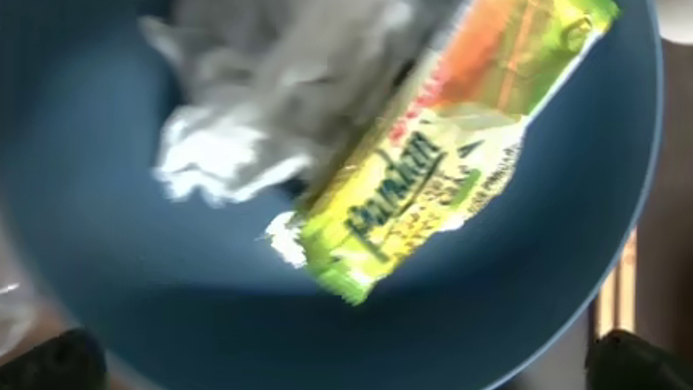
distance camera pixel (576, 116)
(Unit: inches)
7.2 inches.

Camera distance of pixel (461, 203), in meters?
0.175 meters.

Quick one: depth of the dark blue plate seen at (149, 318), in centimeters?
16.4 centimeters.

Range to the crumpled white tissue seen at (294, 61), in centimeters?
15.6 centimeters.

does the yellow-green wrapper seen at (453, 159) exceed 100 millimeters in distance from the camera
Yes.

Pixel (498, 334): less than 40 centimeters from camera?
Yes.

